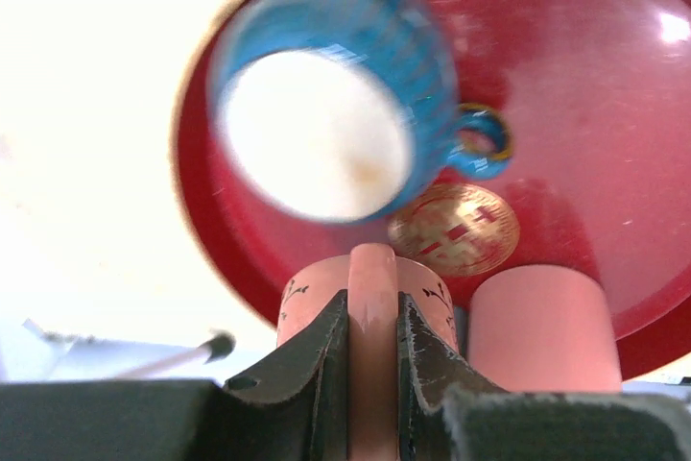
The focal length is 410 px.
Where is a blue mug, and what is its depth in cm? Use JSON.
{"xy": [376, 37], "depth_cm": 11.3}
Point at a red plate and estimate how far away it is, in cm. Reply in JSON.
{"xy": [642, 88], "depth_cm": 16.3}
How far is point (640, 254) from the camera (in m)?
0.222
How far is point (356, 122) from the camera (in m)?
0.124
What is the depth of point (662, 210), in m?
0.200
